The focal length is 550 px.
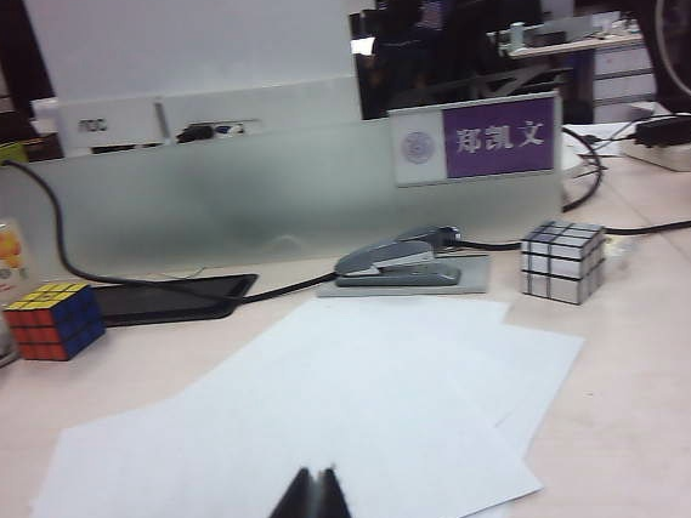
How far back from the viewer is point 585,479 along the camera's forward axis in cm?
31.1

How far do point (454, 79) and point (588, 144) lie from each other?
749 millimetres

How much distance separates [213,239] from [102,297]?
0.148m

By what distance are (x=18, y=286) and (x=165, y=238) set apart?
0.174 m

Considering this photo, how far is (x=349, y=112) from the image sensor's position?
2.482 ft

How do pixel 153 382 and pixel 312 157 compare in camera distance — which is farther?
pixel 312 157

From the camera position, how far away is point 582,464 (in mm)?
322

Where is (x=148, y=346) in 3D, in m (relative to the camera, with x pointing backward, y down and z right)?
(-0.554, 0.086, -0.194)

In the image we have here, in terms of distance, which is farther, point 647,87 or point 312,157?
point 647,87

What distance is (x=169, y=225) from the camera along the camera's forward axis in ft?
2.384

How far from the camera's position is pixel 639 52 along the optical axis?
134.51 inches

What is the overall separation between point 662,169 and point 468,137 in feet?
1.336

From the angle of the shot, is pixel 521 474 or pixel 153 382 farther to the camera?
pixel 153 382

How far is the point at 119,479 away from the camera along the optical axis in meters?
0.378

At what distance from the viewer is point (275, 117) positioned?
2.569ft

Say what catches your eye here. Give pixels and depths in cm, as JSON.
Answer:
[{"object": "grey stapler", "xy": [396, 265], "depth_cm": 57.9}]

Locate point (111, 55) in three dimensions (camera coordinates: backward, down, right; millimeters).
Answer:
(-847, -306, -350)

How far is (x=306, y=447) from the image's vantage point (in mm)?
376
